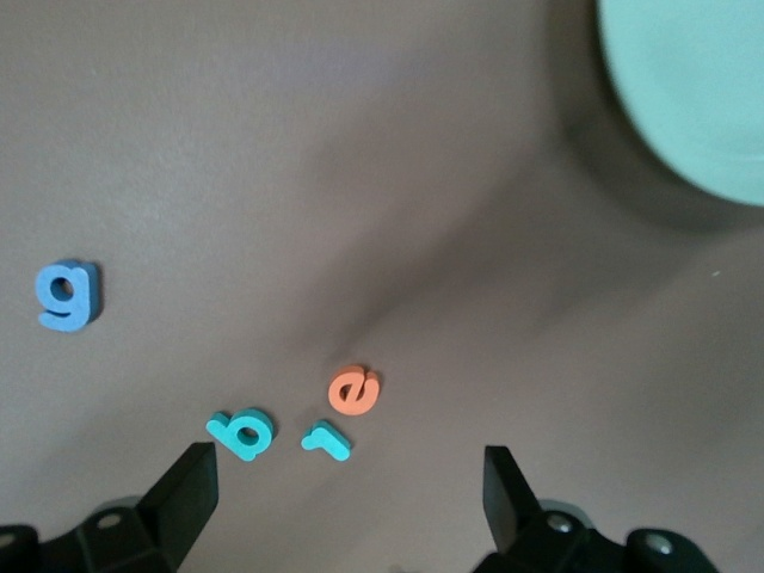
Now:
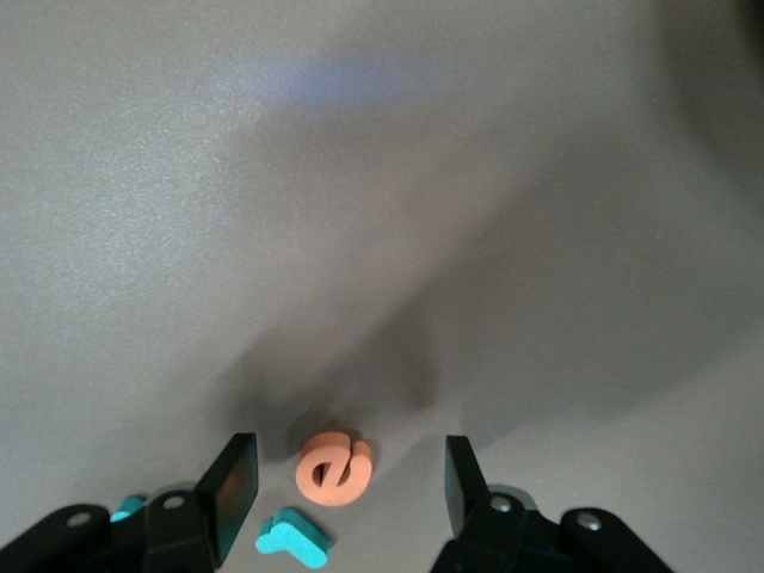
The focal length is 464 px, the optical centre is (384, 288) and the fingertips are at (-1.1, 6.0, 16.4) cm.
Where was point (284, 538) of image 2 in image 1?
[320, 439]
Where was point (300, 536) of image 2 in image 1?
[331, 437]
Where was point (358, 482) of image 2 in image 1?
[370, 398]
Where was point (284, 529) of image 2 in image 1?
[320, 432]
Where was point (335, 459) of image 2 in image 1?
[354, 382]
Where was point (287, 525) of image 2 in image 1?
[322, 429]
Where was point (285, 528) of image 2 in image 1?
[321, 431]
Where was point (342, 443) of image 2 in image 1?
[358, 371]
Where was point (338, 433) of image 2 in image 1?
[355, 365]
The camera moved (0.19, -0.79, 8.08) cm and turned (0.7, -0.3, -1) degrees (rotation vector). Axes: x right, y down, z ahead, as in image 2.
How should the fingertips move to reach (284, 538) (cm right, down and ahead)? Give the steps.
Match in image 1: (320, 439)
Lens distortion: small
Corrected for the turn = (320, 439) rotated by (-0.7, 0.3, 1) degrees = (320, 444)
Parallax in y = 444 - 538 = -94 px
Pixels from centre = 444 - 288 = 156 px
Depth = (focal length × move down - pixels from centre × move ahead) / parallax = (464 × (-0.79) - 156 × 8.08) / (-94) = (-366.56 - 1260.48) / (-94) = -1627.04 / (-94) = 17.3 cm
Right of the camera ≈ -3.8 cm
Down from the camera ≈ 9.5 cm
From the fingertips = (right, down, depth) - fingertips = (-3.8, 9.5, 17.3) - (-1.1, 6.0, 16.4) = (-2.7, 3.5, 0.9) cm
Between the fingers? no
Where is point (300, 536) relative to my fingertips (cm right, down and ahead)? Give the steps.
Match in image 1: (331, 437)
Lens distortion: small
Corrected for the turn = (331, 437) rotated by (-0.7, 0.3, 1) degrees = (331, 442)
Parallax in y = 442 - 536 = -94 px
Pixels from centre = 442 - 288 = 154 px
Depth = (focal length × move down - pixels from centre × move ahead) / parallax = (464 × (-0.79) - 154 × 8.08) / (-94) = (-366.56 - 1244.32) / (-94) = -1610.88 / (-94) = 17.1 cm
Right of the camera ≈ -3.2 cm
Down from the camera ≈ 9.3 cm
From the fingertips = (right, down, depth) - fingertips = (-3.2, 9.3, 17.1) - (-1.1, 6.0, 16.4) = (-2.1, 3.3, 0.7) cm
Between the fingers? no
